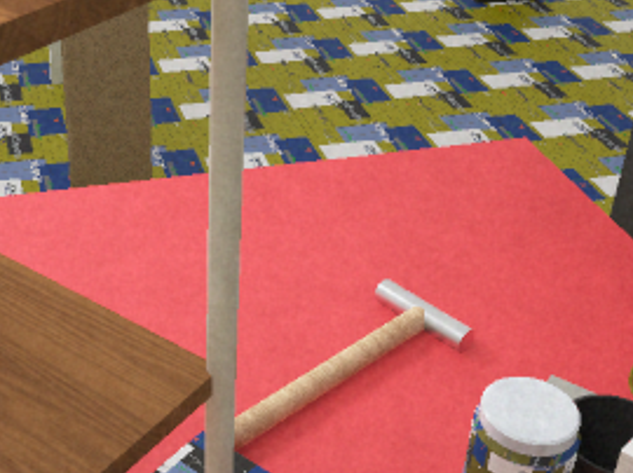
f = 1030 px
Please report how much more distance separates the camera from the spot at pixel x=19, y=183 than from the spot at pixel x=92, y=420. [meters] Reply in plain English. 2.281 m behind.
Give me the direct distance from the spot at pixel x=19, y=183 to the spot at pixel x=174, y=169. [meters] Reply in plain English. Looks like 0.441 m.
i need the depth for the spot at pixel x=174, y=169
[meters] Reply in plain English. 2.954 m.
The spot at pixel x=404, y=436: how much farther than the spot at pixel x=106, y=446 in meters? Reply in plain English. by 0.406 m
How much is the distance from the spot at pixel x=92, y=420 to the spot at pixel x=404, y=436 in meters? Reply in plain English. 0.446 m
